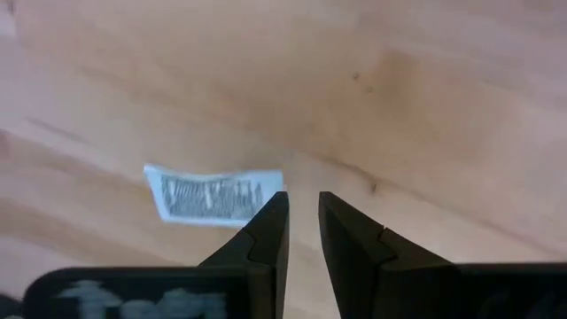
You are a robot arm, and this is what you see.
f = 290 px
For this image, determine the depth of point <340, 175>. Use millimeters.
118 millimeters
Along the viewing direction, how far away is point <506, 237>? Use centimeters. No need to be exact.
12 centimeters
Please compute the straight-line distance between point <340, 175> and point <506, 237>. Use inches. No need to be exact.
3 inches
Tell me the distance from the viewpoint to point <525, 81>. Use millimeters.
92 millimeters
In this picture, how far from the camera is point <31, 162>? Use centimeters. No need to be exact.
14 centimeters
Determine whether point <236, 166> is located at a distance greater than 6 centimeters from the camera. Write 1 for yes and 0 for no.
1
